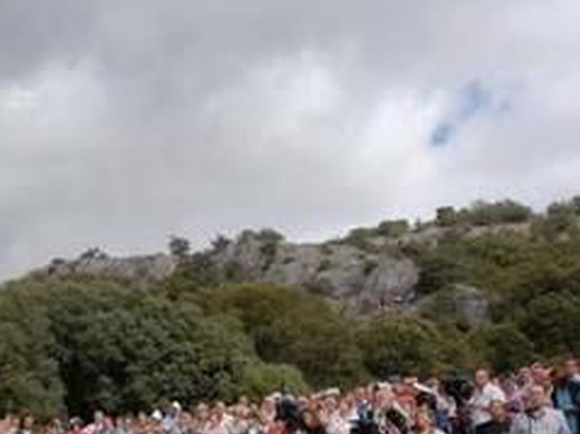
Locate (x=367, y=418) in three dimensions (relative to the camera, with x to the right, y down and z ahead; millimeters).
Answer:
(1021, 2763, 13745)

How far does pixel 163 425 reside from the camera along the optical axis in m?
15.6

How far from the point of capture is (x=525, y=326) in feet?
166

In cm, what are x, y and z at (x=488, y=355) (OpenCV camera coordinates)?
(944, 674, 4949)

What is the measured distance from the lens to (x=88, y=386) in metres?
34.3

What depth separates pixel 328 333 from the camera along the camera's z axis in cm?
4905

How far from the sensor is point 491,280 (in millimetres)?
66615

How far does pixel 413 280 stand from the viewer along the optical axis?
7563 cm

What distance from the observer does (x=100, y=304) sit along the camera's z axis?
35778 millimetres

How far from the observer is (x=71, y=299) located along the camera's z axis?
116 feet

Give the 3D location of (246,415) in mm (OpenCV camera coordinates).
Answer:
(-686, 2991, 14847)

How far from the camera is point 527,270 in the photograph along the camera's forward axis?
54.6 m

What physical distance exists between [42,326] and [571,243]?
49.3 metres

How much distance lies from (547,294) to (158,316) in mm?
23001

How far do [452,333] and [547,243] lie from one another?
24.1 meters

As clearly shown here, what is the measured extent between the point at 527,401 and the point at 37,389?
22.4 meters
